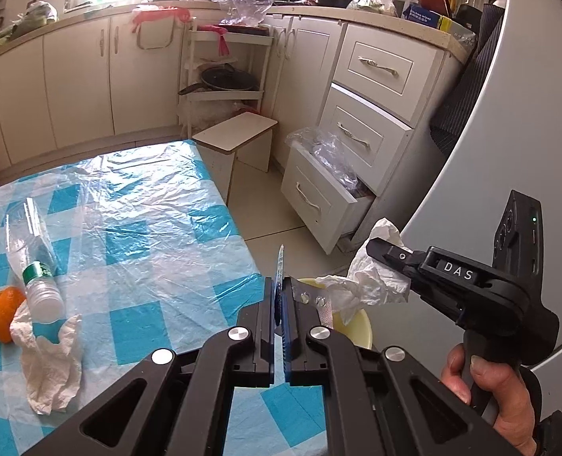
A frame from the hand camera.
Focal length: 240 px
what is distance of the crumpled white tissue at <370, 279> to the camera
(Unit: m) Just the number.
0.191
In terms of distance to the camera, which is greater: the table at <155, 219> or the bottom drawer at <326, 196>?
bottom drawer
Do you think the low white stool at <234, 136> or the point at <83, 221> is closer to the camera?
point at <83, 221>
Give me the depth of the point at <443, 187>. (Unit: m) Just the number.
0.332
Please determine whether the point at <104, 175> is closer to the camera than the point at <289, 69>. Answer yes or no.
Yes
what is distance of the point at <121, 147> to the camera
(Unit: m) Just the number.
1.059
